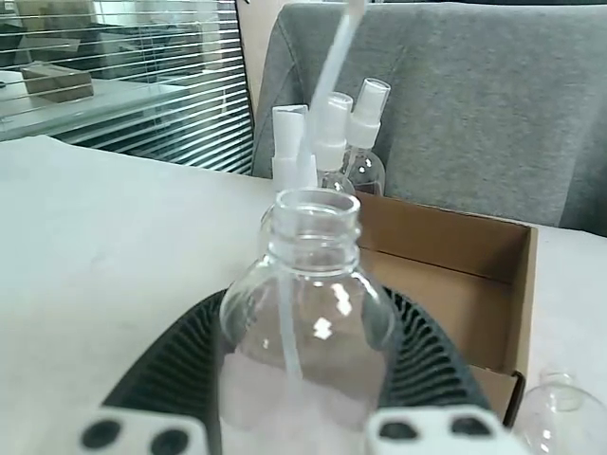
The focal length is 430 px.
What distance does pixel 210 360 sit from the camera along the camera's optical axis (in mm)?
97

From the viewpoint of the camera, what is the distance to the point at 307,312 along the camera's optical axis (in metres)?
0.09

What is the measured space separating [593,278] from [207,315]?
0.37 meters

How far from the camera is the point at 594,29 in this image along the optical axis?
1.138 ft

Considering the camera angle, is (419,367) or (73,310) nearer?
(419,367)

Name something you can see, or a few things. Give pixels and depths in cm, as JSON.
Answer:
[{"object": "bottle", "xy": [309, 356], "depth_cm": 9.3}]

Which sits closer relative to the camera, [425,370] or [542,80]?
[425,370]

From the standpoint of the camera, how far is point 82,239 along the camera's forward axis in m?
0.38

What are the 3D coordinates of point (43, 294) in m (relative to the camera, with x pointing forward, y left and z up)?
(0.312, 0.196, -0.048)

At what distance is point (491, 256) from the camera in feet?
1.12

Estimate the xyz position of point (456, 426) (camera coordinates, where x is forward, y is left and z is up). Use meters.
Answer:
(0.076, -0.026, -0.035)

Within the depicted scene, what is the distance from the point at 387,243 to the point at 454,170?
12.1cm

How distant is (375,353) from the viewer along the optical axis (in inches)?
3.75

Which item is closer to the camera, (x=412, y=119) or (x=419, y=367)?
(x=419, y=367)

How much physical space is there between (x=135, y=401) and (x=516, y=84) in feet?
1.33

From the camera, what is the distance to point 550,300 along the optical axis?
1.105 ft

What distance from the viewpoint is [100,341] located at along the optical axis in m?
0.28

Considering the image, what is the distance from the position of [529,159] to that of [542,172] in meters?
0.02
